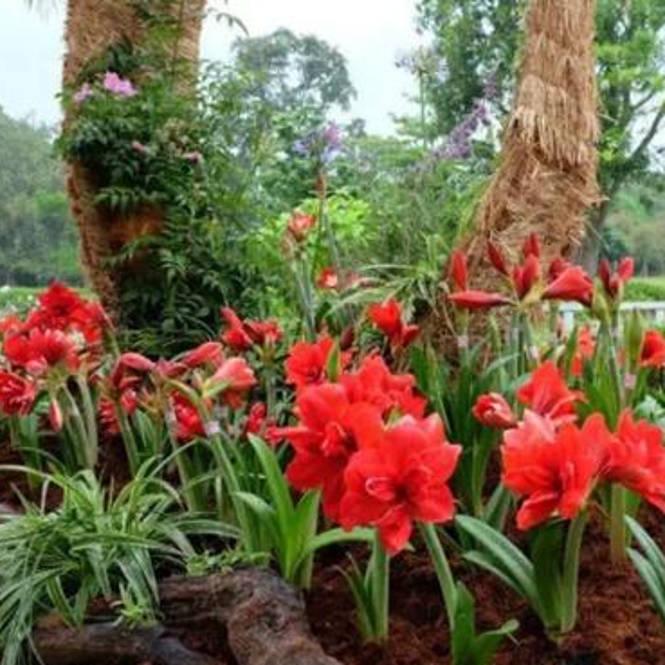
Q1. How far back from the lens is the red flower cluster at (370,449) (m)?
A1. I'd say 1.74 m.

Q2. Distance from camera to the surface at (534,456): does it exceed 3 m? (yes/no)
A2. no

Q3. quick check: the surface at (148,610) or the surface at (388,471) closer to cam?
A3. The surface at (388,471) is the nearer one.

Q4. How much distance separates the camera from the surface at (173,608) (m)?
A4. Approximately 2.21 m.

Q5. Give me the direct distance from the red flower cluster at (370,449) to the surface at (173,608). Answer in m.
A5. ~0.65 m

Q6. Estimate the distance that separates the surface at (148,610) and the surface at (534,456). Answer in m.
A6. My estimate is 0.78 m.

